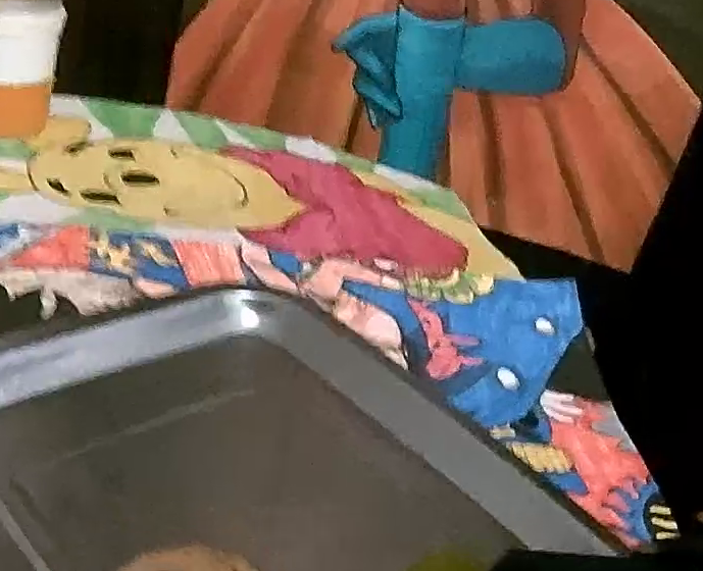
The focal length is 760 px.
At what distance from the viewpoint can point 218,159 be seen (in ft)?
1.69

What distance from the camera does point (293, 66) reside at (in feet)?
2.56

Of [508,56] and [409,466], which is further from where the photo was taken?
[508,56]

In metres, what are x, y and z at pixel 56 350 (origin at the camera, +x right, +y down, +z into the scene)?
(-0.104, 0.021, 0.254)

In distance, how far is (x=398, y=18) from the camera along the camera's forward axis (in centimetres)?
77.0

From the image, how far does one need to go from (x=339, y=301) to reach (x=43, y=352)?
15.0 centimetres

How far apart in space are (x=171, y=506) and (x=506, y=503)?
0.12m

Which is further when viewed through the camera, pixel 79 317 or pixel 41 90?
pixel 41 90

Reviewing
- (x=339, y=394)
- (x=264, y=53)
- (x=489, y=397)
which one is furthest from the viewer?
(x=264, y=53)

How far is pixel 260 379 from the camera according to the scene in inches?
11.45

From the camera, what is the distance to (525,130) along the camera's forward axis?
0.84 meters

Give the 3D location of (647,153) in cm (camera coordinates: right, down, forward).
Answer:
(36.3, -17.1, 86.5)

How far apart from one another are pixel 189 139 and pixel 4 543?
395mm

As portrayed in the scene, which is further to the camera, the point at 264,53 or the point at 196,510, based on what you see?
the point at 264,53

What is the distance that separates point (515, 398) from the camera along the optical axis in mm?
342

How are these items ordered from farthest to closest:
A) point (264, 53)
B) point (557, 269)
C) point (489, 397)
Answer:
1. point (557, 269)
2. point (264, 53)
3. point (489, 397)

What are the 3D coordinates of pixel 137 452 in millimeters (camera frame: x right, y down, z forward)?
(-69, 54, 234)

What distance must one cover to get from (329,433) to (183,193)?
0.762 feet

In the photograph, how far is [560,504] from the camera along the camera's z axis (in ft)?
0.83

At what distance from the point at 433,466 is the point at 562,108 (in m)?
0.66

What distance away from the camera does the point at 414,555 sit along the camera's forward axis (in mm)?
232

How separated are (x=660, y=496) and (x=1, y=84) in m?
0.44

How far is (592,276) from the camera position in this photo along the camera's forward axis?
0.94 metres
